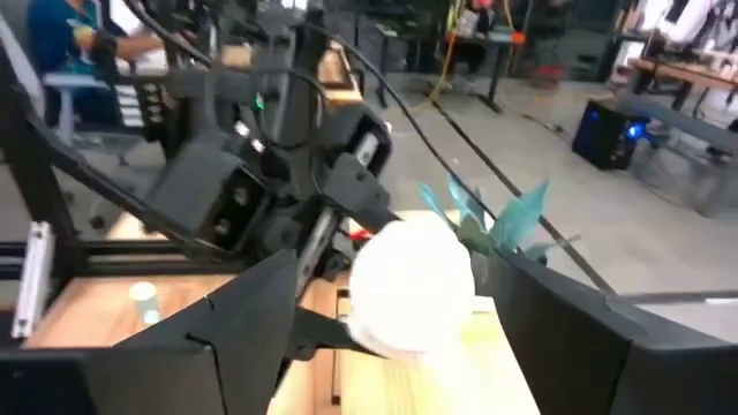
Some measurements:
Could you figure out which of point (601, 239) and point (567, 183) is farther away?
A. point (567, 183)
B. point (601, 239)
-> A
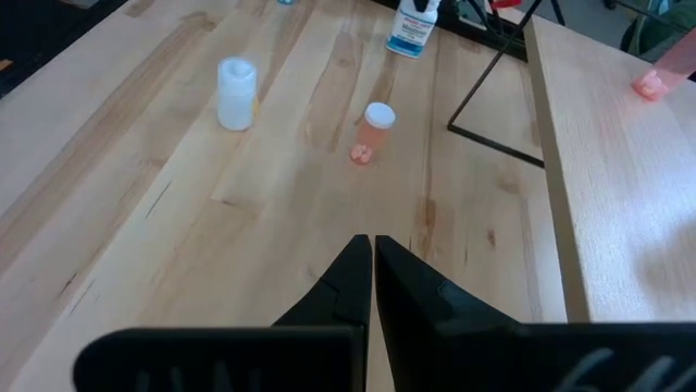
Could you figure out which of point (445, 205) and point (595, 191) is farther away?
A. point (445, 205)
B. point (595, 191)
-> A
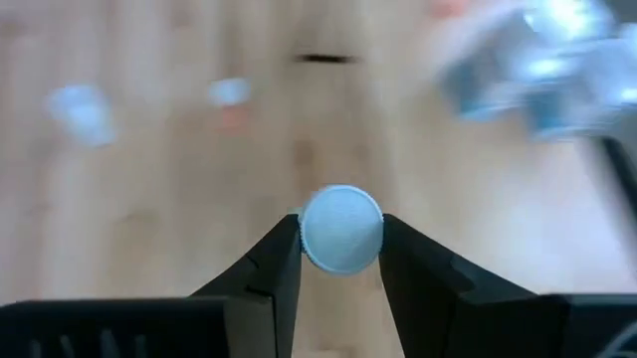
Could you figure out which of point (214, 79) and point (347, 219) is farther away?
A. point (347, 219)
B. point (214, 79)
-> B
